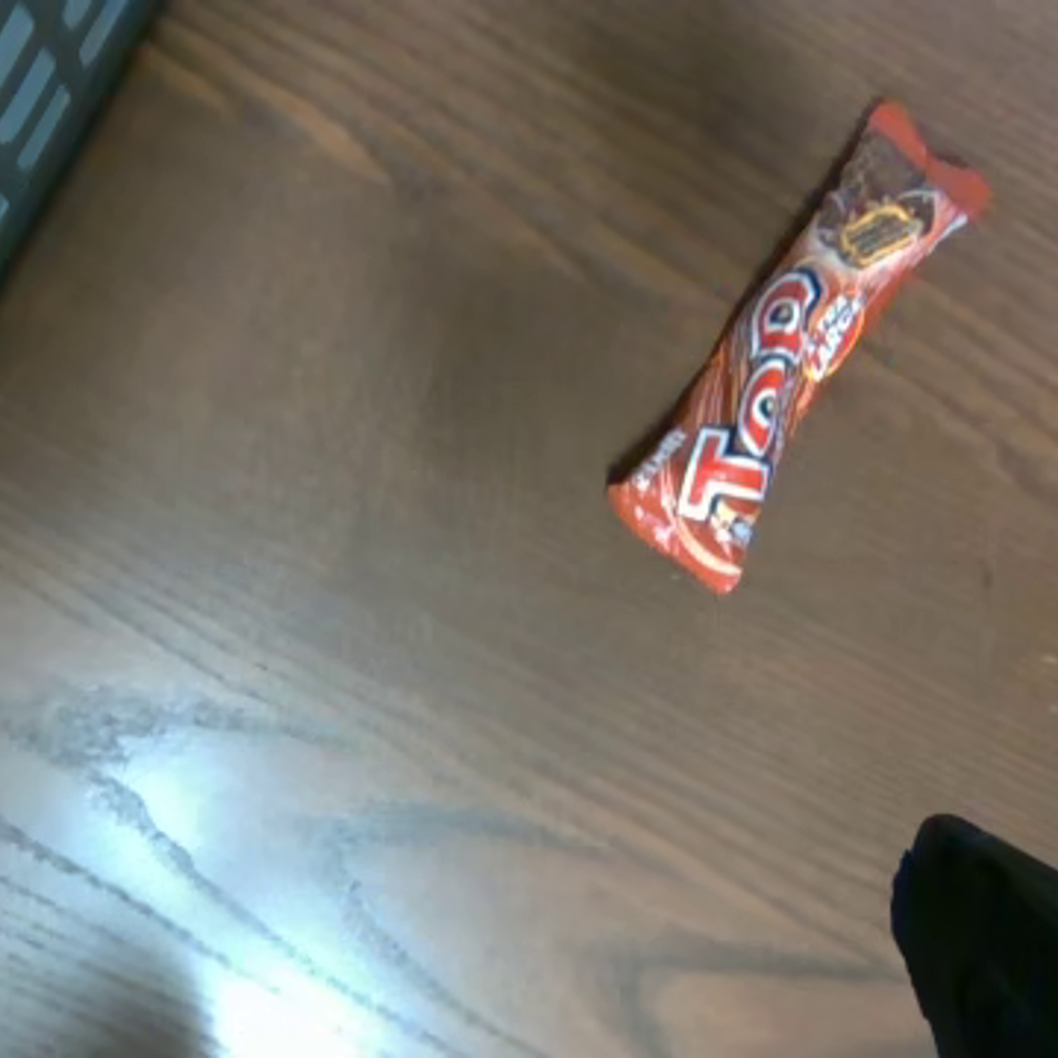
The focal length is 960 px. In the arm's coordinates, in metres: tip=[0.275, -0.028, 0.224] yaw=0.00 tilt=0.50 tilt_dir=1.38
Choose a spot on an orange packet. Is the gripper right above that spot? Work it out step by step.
Orange packet: pixel (906, 195)
Going straight down, the gripper lands at: (365, 651)
Gap right in the picture ≈ 0.188 m
Gap up in the picture ≈ 0.162 m
Picture right, in the arm's axes = (cos(yaw), sin(yaw)) = (cos(0.00), sin(0.00)) = (1.000, 0.000)
Picture up, in the arm's axes = (-sin(yaw), cos(yaw)) = (0.000, 1.000)
Move = gap right × picture right + gap up × picture up = 0.188 × (1.000, 0.000) + 0.162 × (0.000, 1.000) = (0.188, 0.162) m
Goal = tip + move = (0.275, -0.028) + (0.188, 0.162) = (0.463, 0.134) m
Length of the move = √(0.188² + 0.162²) = 0.248 m
Lined up (within 0.02 m)? 0.248 ≥ 0.02, so no
